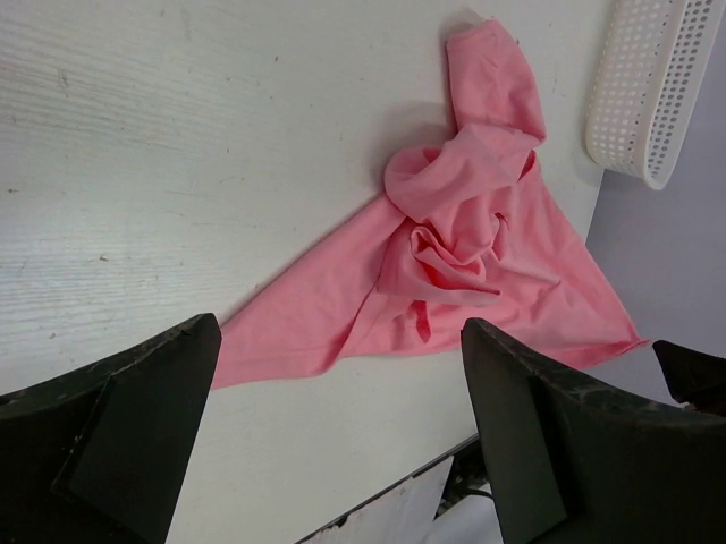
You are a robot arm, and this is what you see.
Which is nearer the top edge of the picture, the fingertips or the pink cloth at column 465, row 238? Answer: the pink cloth at column 465, row 238
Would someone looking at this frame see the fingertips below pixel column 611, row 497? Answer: no
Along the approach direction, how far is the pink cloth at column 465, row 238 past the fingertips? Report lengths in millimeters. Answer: 169
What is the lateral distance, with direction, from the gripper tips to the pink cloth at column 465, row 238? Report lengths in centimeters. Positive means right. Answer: +9.3
